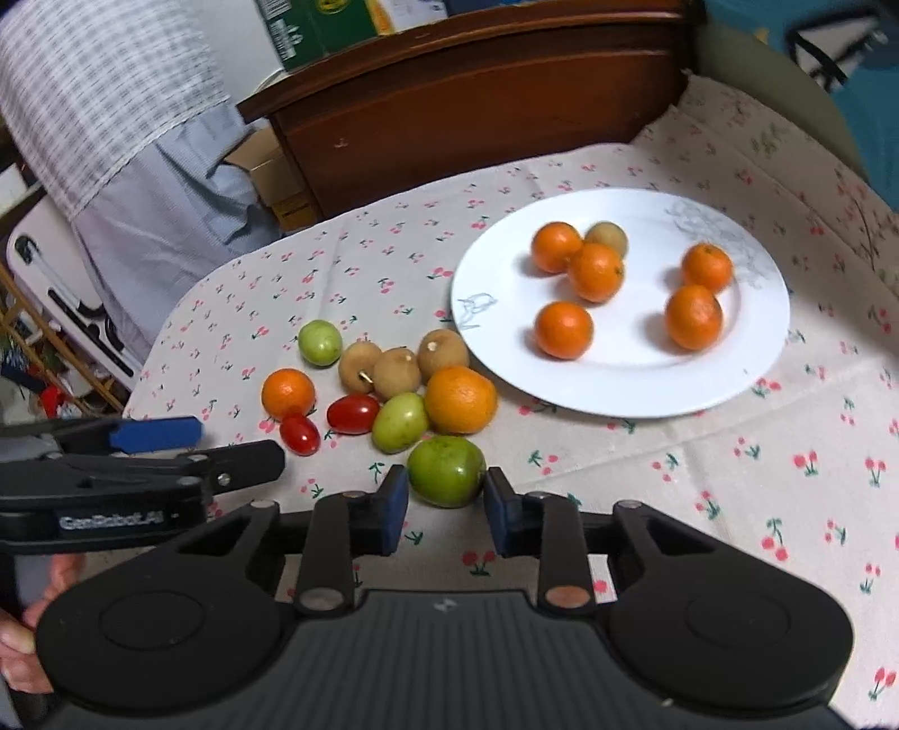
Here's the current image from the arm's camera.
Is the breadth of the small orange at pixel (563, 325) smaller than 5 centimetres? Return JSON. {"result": true}
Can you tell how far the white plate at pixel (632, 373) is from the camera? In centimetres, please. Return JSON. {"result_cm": 18.5}
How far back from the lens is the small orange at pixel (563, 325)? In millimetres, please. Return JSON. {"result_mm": 190}
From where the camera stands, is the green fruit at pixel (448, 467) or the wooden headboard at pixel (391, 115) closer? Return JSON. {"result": "green fruit"}
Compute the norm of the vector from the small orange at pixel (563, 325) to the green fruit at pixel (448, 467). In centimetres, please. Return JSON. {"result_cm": 9.0}
